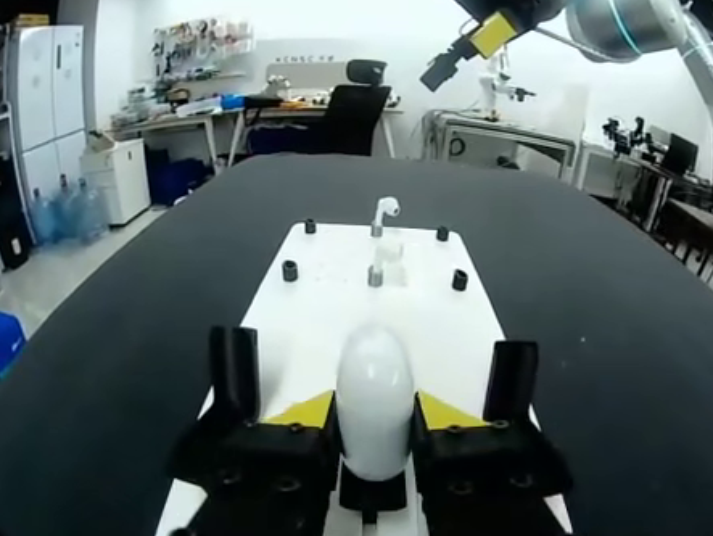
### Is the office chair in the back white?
No, the office chair is black.

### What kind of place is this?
A robotics lab or workshop.

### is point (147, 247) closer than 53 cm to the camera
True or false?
True

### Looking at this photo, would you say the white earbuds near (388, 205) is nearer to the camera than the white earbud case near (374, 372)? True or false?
False

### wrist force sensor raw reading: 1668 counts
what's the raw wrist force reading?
The wrist force sensor reads 1668 counts.

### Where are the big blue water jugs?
They're on the floor at the left, next to the white cabinet.

